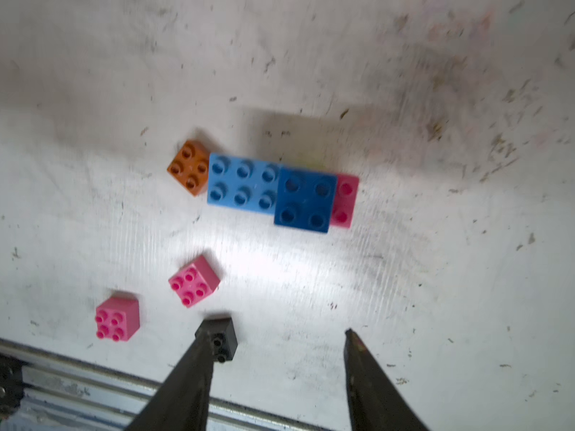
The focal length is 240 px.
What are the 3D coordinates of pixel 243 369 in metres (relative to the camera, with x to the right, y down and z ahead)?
(-0.047, 0.151, 0.256)

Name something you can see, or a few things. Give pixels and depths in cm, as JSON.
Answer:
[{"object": "dark blue brick", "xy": [304, 200], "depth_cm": 14.0}, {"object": "pink brick", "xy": [347, 201], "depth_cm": 16.0}, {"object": "long light blue brick", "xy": [242, 183], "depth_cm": 15.4}]

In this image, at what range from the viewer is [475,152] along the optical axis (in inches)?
7.86

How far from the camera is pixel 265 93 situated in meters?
0.199

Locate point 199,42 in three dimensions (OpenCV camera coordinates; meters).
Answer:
(-0.073, -0.133, 0.193)

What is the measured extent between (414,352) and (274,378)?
0.464 feet

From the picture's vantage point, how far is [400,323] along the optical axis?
0.234 metres

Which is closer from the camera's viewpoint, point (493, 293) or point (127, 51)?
point (127, 51)

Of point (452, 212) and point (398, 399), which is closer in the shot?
point (398, 399)

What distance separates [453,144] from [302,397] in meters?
0.267

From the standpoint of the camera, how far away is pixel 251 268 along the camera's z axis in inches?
9.13

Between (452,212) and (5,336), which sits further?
(5,336)

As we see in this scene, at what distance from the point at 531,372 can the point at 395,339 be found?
126 millimetres

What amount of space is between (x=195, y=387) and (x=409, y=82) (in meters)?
0.227

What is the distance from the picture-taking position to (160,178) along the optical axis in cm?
21.8

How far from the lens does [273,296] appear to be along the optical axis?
0.776 ft

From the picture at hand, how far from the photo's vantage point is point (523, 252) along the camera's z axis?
0.701 feet

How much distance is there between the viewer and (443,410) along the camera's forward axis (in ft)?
0.825
